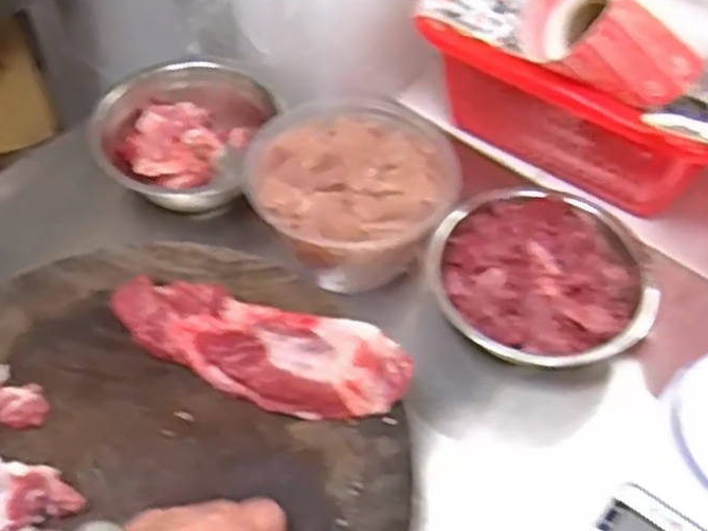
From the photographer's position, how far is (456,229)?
60.3 centimetres

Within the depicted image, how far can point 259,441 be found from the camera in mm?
510

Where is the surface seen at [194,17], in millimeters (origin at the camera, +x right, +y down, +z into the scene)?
(-134, -209, 709)

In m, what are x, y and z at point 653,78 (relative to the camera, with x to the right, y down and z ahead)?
(0.193, -0.121, 0.550)

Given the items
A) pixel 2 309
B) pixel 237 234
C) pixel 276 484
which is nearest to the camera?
pixel 276 484

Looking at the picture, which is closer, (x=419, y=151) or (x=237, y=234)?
(x=419, y=151)

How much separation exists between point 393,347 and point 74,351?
0.670 feet

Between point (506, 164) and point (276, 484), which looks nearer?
point (276, 484)

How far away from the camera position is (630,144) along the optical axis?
61.2 centimetres

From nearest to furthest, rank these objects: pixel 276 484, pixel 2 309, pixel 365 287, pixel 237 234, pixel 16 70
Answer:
pixel 276 484 → pixel 2 309 → pixel 365 287 → pixel 237 234 → pixel 16 70

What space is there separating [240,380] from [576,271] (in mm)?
237

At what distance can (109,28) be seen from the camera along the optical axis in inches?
39.75

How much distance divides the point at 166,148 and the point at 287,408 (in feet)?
0.83

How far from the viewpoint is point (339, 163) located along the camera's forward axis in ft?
1.95

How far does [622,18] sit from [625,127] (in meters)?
0.08

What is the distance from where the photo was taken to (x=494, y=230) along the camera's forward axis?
0.60m

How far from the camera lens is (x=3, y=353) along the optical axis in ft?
1.75

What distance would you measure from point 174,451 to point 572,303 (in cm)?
27.1

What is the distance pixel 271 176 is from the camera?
1.936 feet

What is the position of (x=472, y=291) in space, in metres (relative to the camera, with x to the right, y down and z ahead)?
(0.081, 0.018, 0.584)

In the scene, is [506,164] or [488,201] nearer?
[488,201]

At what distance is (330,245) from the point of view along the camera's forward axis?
1.791 feet

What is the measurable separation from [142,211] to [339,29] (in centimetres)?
21.2
